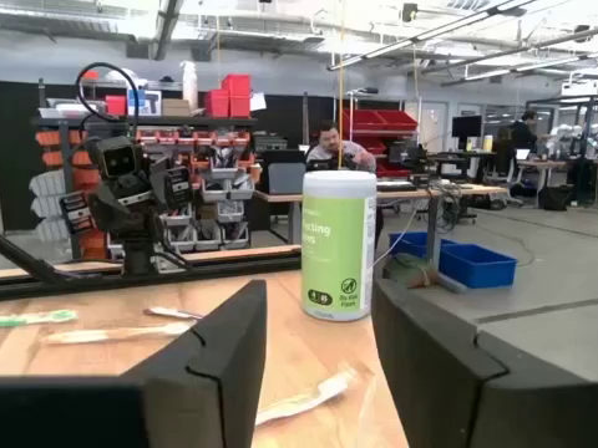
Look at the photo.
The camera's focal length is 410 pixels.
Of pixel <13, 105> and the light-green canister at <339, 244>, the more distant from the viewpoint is pixel <13, 105>.
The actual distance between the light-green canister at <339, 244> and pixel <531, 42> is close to 6.18 m.
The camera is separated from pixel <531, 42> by 5.41 m.
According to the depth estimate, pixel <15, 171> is 3.83 m from the camera.
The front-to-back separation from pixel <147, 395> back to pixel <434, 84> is 5.71 m.
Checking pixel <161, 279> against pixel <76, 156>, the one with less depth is pixel <161, 279>.
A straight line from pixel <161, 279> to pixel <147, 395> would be 0.74 m long.
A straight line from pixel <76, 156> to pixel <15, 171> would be 2.02 m long.
